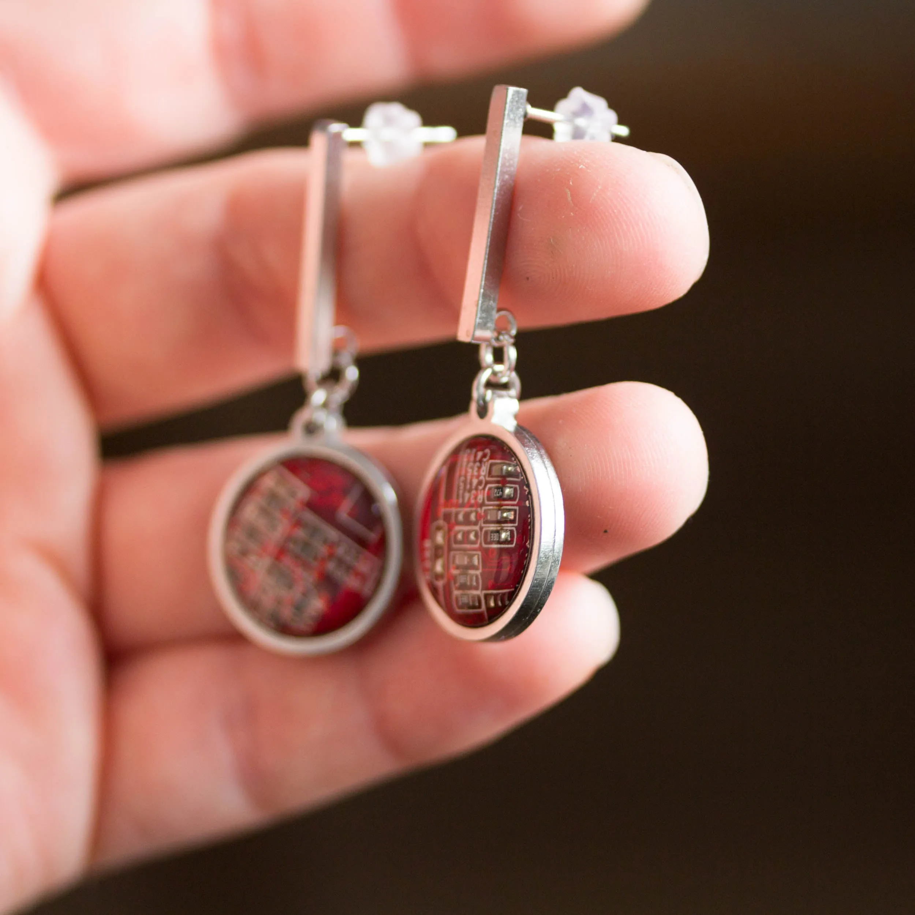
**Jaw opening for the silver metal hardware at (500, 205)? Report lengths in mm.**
3 millimetres

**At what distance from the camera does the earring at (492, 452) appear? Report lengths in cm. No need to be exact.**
12 centimetres

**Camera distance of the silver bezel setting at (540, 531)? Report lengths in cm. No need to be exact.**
12 centimetres

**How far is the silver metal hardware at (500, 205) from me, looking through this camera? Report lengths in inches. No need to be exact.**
5 inches

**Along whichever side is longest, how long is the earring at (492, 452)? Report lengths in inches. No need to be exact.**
2 inches

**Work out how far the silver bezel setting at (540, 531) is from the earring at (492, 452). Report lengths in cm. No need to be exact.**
1 centimetre

